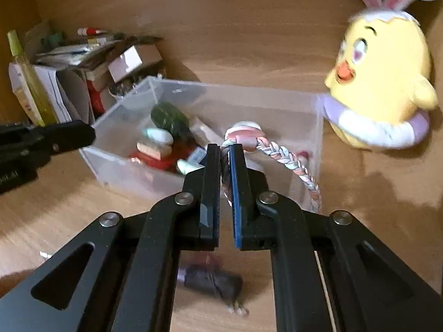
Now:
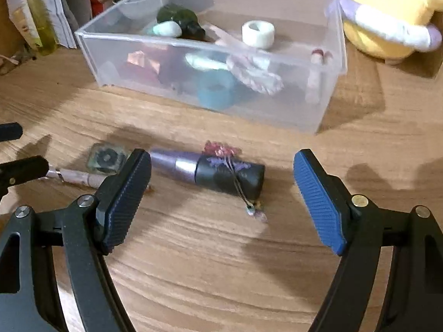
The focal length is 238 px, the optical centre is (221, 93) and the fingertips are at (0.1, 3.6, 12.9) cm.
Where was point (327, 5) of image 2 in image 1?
[313, 106]
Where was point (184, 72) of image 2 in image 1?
[175, 181]
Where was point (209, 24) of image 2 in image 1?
[200, 122]
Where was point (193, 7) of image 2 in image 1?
[185, 105]
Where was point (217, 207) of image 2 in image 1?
[204, 304]
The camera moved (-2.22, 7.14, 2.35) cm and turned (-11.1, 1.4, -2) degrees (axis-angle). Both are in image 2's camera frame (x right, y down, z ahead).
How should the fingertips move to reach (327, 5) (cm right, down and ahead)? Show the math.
In image 1: (313, 106)
Lens distortion: too large to triangulate
Depth ≈ 25.8 cm
Right of the camera ≈ 13.2 cm
Down from the camera ≈ -10.8 cm
From the fingertips = (right, down, depth) − fingertips = (13.2, -10.8, 25.8) − (0.1, 3.6, 12.9) = (13.1, -14.4, 12.9) cm
Between the fingers? no
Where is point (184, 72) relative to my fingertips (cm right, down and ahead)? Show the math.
In image 1: (175, 181)
Lens distortion: too large to triangulate
Depth ≈ 20.1 cm
Right of the camera = (x − centre x) × depth ÷ focal length = (184 − 221) × 20.1 ÷ 238 = -3.1 cm
Down from the camera = (y − centre y) × depth ÷ focal length = (72 − 93) × 20.1 ÷ 238 = -1.8 cm
From the fingertips = (right, down, depth) − fingertips = (-3.1, -1.8, 20.1) − (0.1, 3.6, 12.9) = (-3.2, -5.4, 7.2) cm
Between the fingers? no
